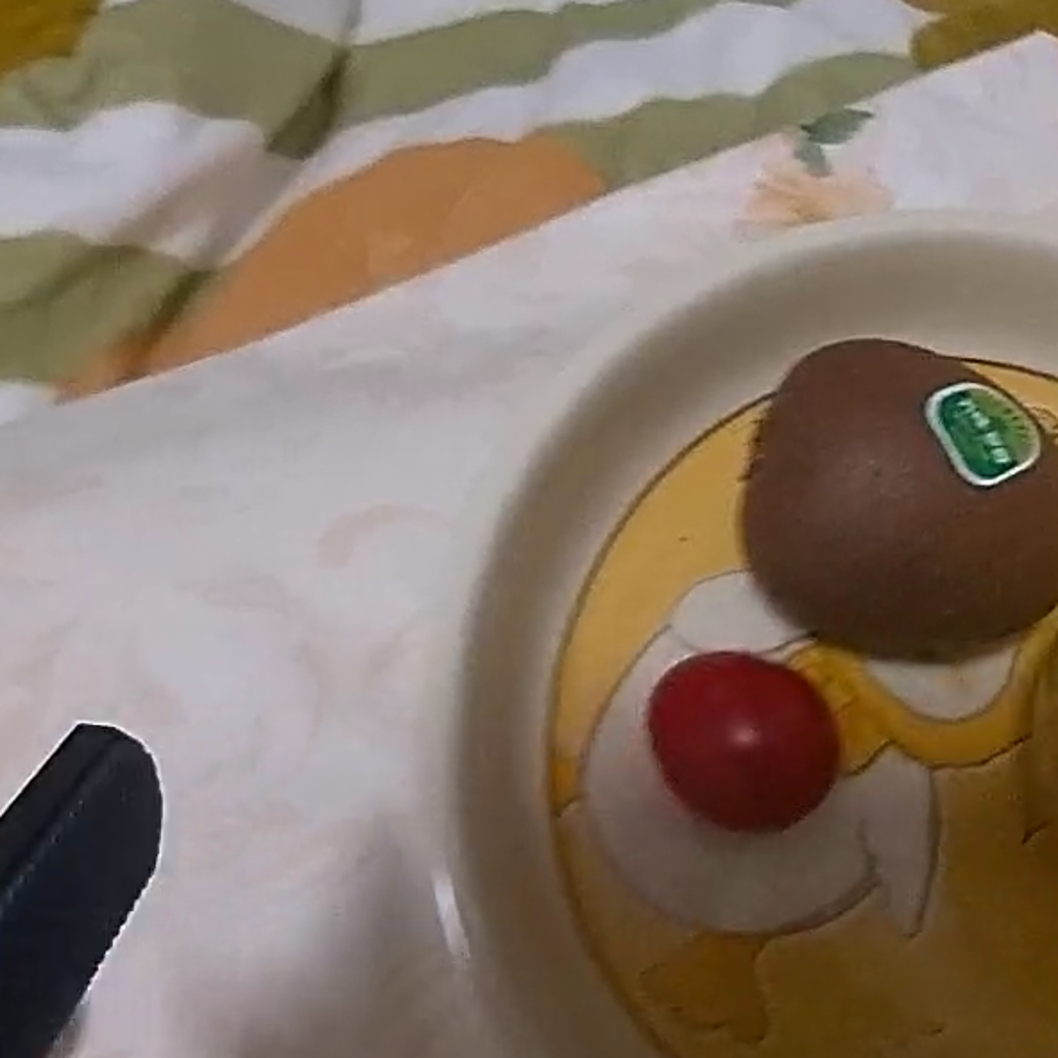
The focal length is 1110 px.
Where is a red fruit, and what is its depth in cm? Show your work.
Pixel: (740, 731)
Edge pixels: (650, 742), (838, 742)
Size in pixels = 838 − 650 = 188 px
Real size ≈ 3.0 cm
Depth = focal length × real size / size in pixels = 1110 × 3.0 / 188 = 17.7 cm
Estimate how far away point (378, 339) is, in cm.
25.2
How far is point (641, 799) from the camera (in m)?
0.18
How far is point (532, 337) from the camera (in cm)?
24.5
